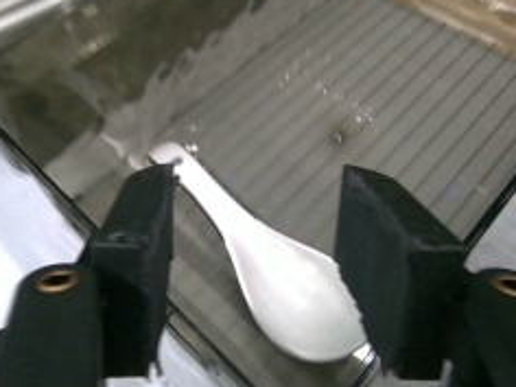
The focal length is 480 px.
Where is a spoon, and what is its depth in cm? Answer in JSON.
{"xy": [272, 276], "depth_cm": 19.2}
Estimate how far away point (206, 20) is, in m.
0.268
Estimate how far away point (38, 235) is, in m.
0.231
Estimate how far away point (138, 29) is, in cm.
23.8
